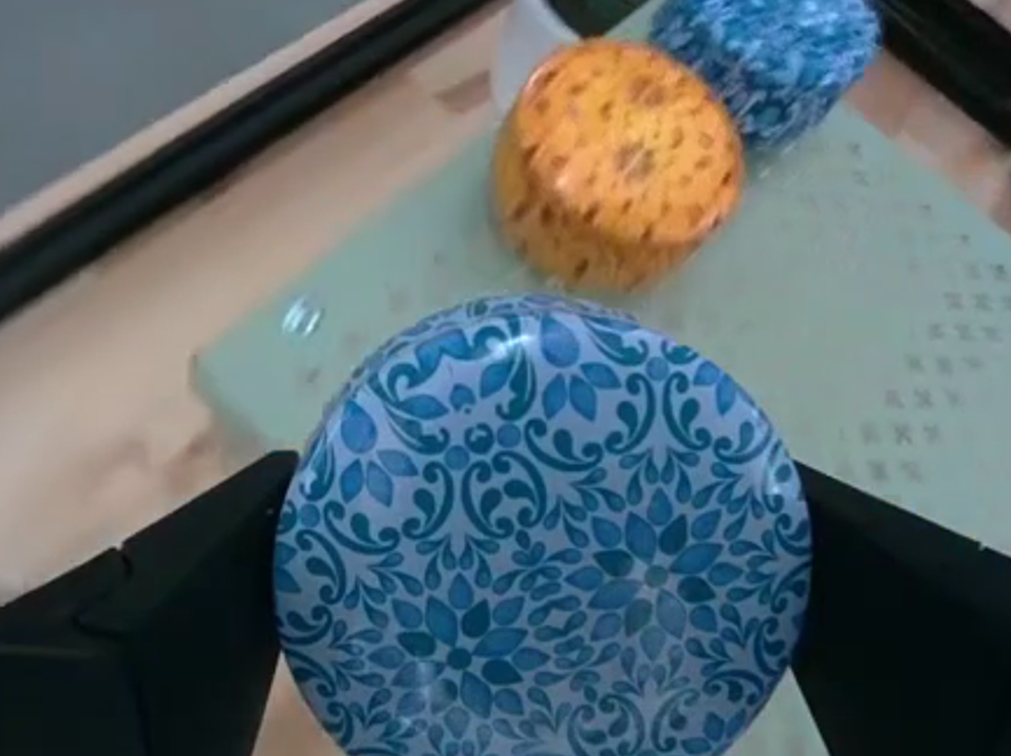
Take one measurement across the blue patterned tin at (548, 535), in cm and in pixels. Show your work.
Physical size ≈ 6.0 cm
Edges: (279, 535), (809, 535)
Size in the image = 809 - 279 = 530 px
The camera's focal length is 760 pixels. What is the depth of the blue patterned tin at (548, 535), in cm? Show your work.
Distance = focal length · physical size / size in the image = 760 · 6.0 / 530 = 8.6 cm
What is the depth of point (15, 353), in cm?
32.5
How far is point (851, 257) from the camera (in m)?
0.247
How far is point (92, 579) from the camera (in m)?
0.068
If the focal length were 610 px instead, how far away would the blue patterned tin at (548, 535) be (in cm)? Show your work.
Distance = focal length · physical size / size in the image = 610 · 6.0 / 530 = 6.9 cm
